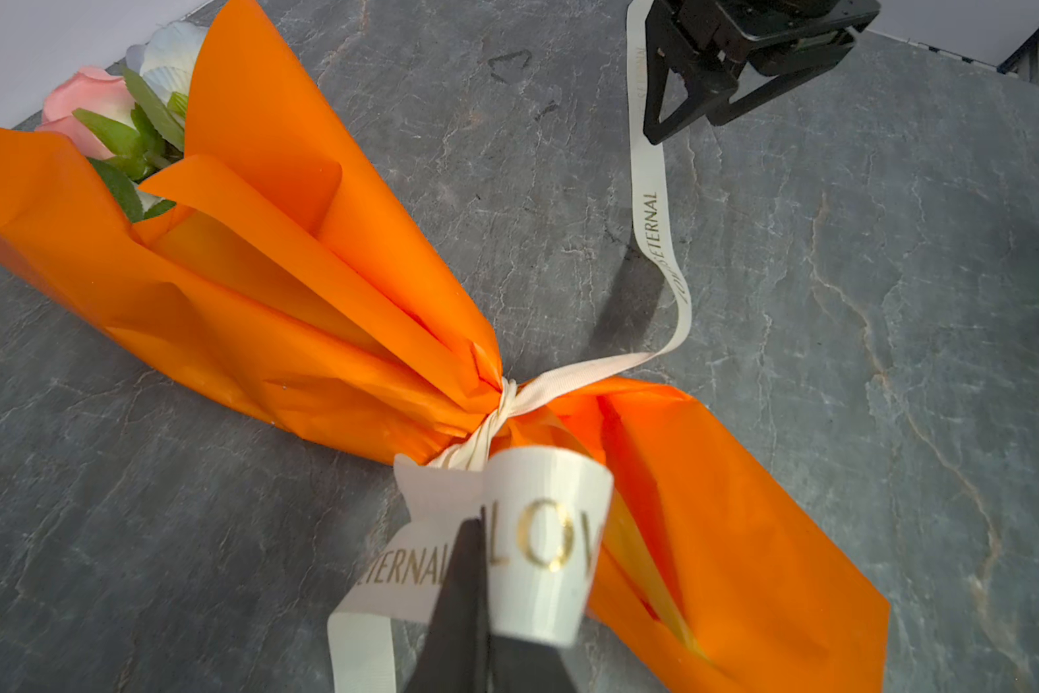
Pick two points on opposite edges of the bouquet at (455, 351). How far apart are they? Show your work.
Physical size ≈ 47.5 cm
Edges: (60, 86), (885, 640)
Apparent size = sqrt((885 - 60)^2 + (640 - 86)^2) = 994 px
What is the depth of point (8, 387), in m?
0.26
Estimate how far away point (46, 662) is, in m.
0.20
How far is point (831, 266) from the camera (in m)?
0.30
